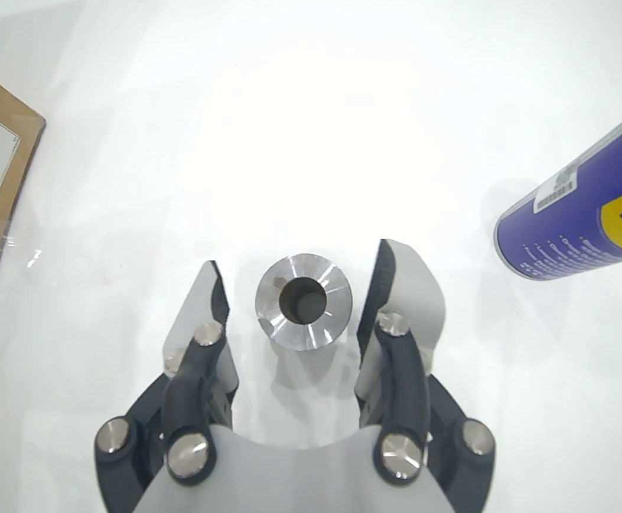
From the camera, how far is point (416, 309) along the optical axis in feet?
0.283

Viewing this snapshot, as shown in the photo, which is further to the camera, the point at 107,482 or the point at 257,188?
the point at 257,188

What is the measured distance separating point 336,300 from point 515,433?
4.68 inches

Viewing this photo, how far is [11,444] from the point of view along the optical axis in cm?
16.3

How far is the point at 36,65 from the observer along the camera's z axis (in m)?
0.230

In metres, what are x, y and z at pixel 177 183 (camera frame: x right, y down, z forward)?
(-0.091, -0.046, 0.189)

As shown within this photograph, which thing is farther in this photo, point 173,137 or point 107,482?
point 173,137

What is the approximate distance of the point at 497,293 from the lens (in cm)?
15.4

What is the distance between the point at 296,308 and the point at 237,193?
0.308 ft

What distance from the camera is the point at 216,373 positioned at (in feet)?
0.270

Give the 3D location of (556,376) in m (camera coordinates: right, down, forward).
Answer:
(0.126, 0.063, 0.143)

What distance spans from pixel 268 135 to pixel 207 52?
9.4cm

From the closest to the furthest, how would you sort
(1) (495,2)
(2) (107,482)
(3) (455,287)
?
(2) (107,482) → (3) (455,287) → (1) (495,2)

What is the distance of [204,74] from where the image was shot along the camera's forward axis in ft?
0.674

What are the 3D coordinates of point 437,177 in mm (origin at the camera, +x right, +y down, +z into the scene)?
(76, -45, 172)

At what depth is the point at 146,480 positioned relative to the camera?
6.3 cm

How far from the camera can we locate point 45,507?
0.506ft

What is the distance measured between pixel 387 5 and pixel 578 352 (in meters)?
0.260

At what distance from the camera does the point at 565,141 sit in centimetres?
16.8

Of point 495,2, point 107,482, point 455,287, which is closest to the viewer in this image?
point 107,482

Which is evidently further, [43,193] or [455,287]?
[43,193]

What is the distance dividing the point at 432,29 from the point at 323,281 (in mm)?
207

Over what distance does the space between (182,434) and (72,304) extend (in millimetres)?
172
